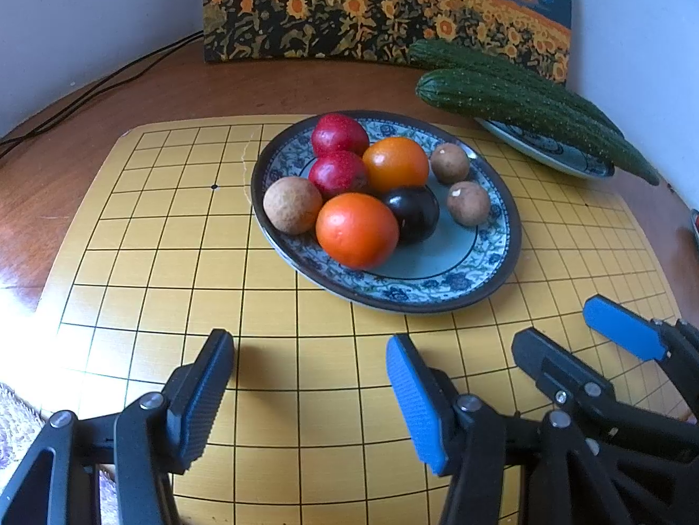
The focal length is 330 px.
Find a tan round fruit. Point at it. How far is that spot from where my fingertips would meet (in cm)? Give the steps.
Where the fingertips would meet: pixel (307, 336), depth ≈ 13.1 cm
Tan round fruit: pixel (293, 201), depth ≈ 13.5 cm
Forward = object depth − fingertip depth = 13.5 − 13.1 = 0.4 cm
Right of the fingertips ≈ -0.6 cm
Down from the fingertips ≈ -5.6 cm
Distance = √(forward² + right² + down²) = √(0.4² + (-0.6)² + (-5.6)²) = 5.6 cm
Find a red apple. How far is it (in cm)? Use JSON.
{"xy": [337, 132], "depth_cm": 16.1}
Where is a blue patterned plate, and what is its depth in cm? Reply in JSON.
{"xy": [458, 266], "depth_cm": 14.7}
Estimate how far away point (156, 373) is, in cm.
11.6
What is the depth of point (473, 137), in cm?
22.9
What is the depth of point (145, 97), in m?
0.266
